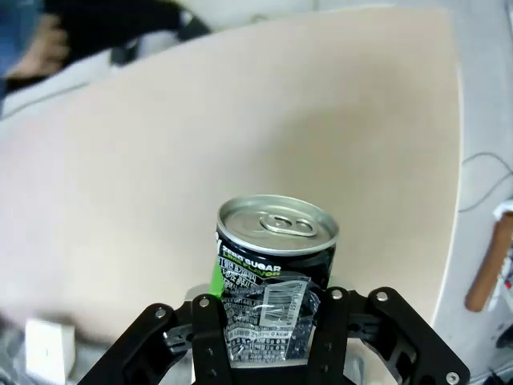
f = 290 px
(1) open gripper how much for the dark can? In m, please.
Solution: Approximately 0.047 metres.
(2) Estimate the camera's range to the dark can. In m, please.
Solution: Approximately 0.116 metres.
